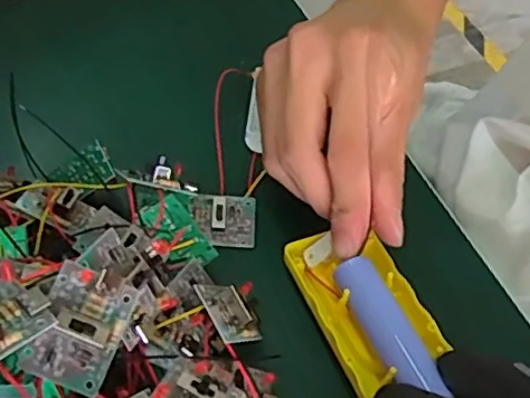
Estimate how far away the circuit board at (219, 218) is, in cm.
30.6
